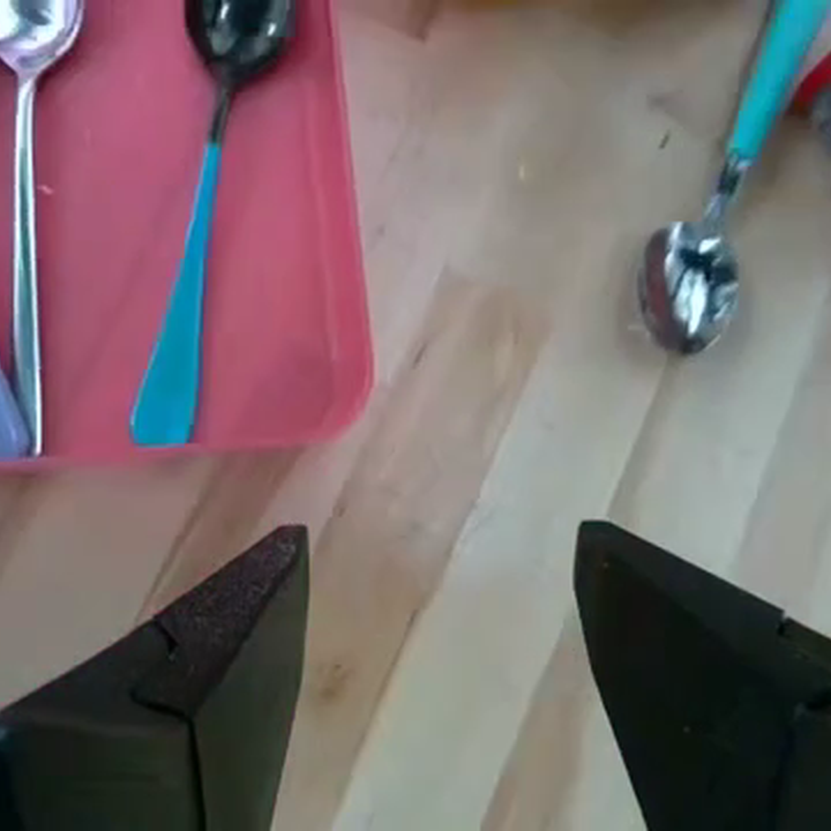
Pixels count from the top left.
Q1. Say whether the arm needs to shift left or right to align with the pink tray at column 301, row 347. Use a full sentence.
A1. To bring the tool in line with the pink tray at column 301, row 347, nudge it left.

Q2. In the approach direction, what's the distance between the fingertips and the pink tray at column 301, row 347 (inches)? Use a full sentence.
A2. For the fingertips to be even with the pink tray at column 301, row 347, the arm must advance 6.3 inches.

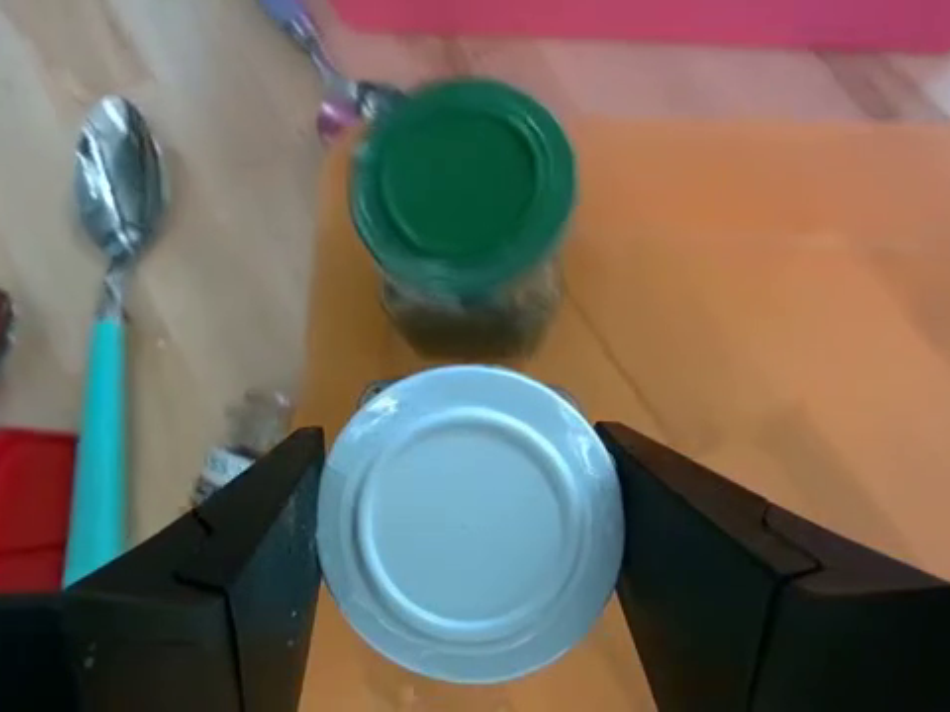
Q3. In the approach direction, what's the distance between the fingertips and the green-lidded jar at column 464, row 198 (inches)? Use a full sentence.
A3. For the fingertips to be even with the green-lidded jar at column 464, row 198, the arm must advance 1.1 inches.

